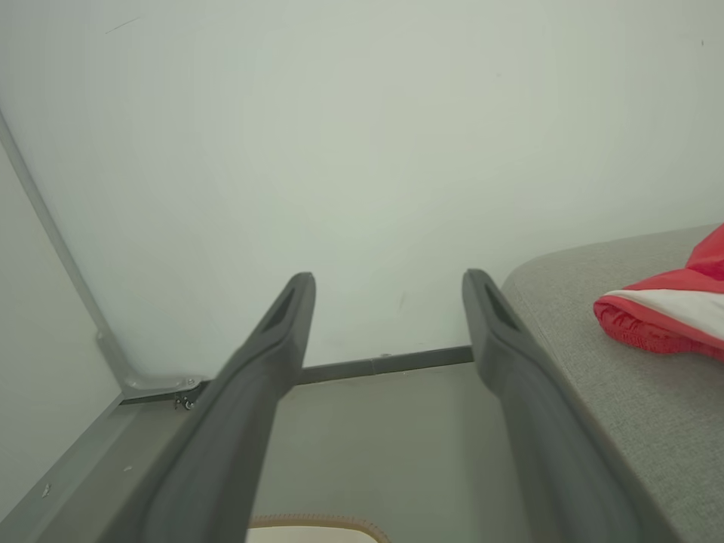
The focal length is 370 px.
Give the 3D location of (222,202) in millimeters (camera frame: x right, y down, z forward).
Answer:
(-292, -144, 804)

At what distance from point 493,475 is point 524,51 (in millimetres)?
714

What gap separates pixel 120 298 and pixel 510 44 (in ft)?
3.24

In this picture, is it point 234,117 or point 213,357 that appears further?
point 213,357

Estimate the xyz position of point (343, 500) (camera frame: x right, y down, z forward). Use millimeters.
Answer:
(-32, 405, 632)

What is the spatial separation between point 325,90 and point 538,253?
0.52m

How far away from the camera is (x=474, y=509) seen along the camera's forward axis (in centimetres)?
56.4

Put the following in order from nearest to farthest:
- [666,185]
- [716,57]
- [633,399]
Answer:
1. [633,399]
2. [716,57]
3. [666,185]

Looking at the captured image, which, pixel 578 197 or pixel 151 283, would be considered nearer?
pixel 578 197

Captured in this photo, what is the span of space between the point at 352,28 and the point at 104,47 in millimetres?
470

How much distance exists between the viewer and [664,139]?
649 mm

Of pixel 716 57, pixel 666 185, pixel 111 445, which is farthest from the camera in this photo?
pixel 111 445

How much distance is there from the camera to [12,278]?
765mm

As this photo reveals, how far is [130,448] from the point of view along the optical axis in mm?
863

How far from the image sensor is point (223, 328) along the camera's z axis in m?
0.92

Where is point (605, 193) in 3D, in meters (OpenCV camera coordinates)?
(0.461, -0.148, 0.701)

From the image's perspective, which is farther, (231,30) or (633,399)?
(231,30)

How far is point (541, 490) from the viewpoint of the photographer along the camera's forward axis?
0.06 meters

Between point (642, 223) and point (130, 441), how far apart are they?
48.41 inches

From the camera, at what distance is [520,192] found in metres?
0.72

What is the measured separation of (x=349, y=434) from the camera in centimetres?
77.0

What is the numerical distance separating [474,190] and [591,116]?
22.6 centimetres

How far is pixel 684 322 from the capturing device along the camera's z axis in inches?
9.63
